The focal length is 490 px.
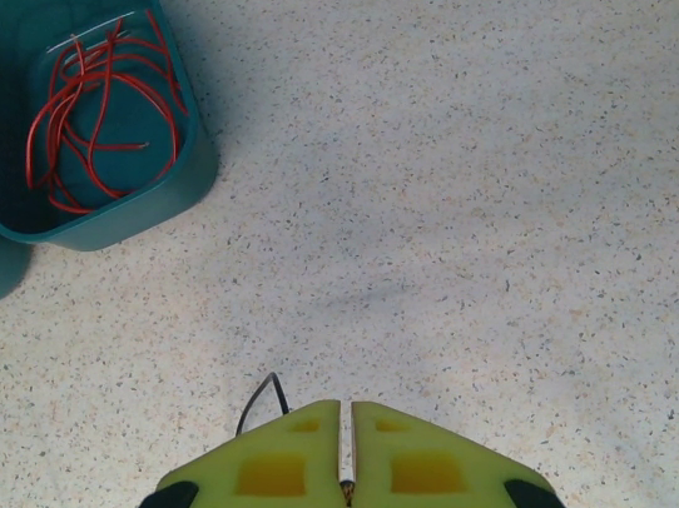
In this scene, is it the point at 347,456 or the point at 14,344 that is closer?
the point at 347,456

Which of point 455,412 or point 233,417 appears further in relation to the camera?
point 233,417

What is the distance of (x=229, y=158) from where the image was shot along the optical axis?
392mm

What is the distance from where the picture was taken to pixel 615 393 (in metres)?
0.297

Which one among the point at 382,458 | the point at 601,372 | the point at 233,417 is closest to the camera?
the point at 382,458

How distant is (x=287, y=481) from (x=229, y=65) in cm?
40.8

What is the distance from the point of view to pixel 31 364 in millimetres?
369

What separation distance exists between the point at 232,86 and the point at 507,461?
15.79 inches

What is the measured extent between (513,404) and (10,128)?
43.4cm

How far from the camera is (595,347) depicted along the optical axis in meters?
0.306

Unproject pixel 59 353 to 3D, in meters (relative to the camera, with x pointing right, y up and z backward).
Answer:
(-0.210, -0.075, -0.368)

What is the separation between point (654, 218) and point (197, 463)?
347 mm

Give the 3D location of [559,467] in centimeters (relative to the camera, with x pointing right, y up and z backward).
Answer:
(13.1, -12.7, -29.1)

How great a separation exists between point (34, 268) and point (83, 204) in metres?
0.064

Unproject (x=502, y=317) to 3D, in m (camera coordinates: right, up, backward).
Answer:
(0.107, -0.041, -0.321)

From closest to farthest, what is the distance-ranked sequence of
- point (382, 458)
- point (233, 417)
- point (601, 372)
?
point (382, 458) → point (601, 372) → point (233, 417)

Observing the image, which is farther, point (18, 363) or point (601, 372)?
point (18, 363)

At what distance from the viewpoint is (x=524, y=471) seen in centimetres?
6.6

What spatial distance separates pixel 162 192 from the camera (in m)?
0.329

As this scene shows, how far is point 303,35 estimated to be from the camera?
0.416m

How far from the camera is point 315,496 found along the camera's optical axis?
0.201 ft

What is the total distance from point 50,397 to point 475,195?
0.341 m

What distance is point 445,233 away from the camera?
0.345 metres
